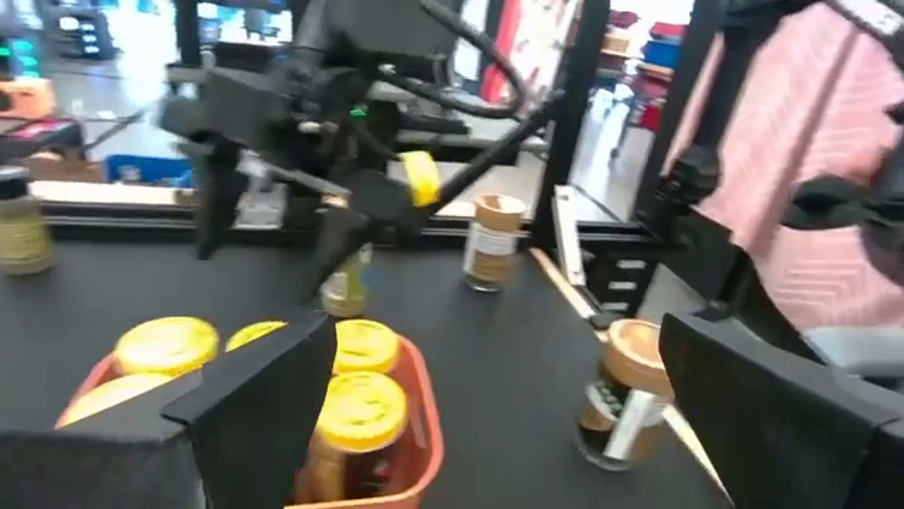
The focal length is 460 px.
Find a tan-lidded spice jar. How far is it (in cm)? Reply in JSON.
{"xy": [629, 396], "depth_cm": 33.5}
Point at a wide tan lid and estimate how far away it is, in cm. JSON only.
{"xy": [636, 366], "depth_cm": 32.4}
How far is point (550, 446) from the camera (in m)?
0.39
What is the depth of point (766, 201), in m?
1.95
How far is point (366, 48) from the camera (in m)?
0.24
